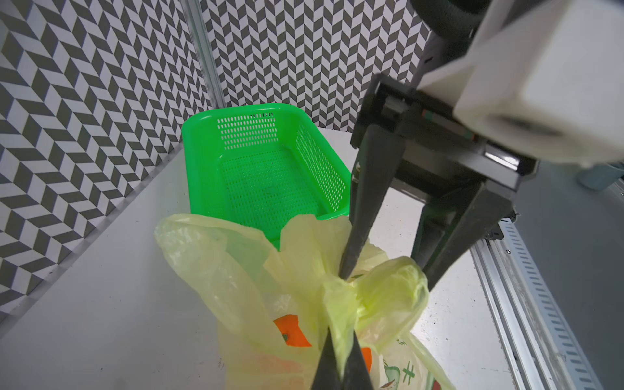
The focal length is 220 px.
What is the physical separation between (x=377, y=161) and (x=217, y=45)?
72.9cm

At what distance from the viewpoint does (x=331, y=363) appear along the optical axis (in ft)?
0.228

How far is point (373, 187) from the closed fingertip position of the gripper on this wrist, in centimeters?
6.6

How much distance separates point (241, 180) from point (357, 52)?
445 mm

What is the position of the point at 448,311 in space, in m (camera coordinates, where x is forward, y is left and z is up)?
(0.365, -0.197, -0.160)

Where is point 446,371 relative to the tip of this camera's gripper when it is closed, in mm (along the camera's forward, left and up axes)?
(216, -165, -167)

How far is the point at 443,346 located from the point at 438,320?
36 millimetres

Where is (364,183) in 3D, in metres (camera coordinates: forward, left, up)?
(0.110, -0.018, 0.012)

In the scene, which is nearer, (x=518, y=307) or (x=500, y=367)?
(x=500, y=367)

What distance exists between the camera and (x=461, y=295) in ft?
1.254

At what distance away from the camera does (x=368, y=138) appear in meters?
0.105

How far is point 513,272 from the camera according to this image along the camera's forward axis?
0.415 m

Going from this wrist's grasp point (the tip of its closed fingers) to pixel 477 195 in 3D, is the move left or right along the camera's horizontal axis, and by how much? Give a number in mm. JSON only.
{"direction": "right", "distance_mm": 71}

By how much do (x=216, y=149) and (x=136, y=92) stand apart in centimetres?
16.7

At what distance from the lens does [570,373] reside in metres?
0.321

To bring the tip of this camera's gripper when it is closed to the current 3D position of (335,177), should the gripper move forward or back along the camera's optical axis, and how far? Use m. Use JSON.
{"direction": "forward", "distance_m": 0.322}

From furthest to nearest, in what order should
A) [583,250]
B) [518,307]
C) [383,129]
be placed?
[583,250] → [518,307] → [383,129]

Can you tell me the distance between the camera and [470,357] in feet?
1.071

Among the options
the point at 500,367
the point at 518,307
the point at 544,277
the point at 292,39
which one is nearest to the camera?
the point at 500,367

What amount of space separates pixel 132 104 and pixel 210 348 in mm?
455

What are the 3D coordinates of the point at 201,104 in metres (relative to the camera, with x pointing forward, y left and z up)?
(0.620, 0.366, 0.276)

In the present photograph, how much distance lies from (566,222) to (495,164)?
2.060ft

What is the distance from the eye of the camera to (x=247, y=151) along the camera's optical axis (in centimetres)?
55.2

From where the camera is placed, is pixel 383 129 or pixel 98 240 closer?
pixel 383 129

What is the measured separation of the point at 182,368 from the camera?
285 millimetres

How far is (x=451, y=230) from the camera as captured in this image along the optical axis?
0.115m

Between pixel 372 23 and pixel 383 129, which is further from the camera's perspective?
pixel 372 23
